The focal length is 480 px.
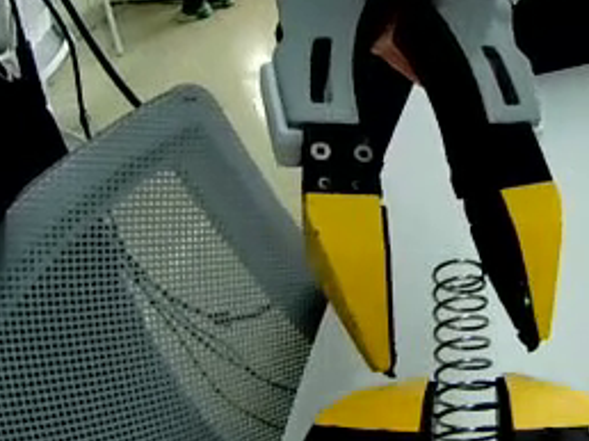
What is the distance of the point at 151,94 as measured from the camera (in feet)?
7.716

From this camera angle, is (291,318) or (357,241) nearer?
(357,241)

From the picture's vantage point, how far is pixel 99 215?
24.5cm

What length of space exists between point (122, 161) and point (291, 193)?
4.649ft

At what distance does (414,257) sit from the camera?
33.7 centimetres

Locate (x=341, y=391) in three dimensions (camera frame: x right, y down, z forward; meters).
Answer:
(0.022, 0.101, 0.274)

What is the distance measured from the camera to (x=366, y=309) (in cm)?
13.0

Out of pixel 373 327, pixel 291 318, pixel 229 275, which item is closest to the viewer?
pixel 373 327

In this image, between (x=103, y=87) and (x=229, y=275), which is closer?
(x=229, y=275)

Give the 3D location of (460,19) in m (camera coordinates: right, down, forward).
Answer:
(0.056, -0.071, 0.152)

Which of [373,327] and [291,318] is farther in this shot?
[291,318]

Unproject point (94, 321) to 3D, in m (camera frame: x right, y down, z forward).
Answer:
(-0.112, 0.055, 0.243)

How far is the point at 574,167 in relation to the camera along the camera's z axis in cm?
37.2

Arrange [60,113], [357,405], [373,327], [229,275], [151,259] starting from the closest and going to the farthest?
[357,405] → [373,327] → [151,259] → [229,275] → [60,113]

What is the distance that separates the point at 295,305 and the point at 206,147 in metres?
0.123

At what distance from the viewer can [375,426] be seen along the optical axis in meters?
0.088

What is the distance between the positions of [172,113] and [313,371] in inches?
6.66

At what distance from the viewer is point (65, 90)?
2562 mm

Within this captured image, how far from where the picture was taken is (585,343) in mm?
256

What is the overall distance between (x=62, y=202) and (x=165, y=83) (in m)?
2.361

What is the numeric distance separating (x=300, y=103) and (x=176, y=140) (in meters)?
0.146

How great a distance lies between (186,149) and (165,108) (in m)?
0.026

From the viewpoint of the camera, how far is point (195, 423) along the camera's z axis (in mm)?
277
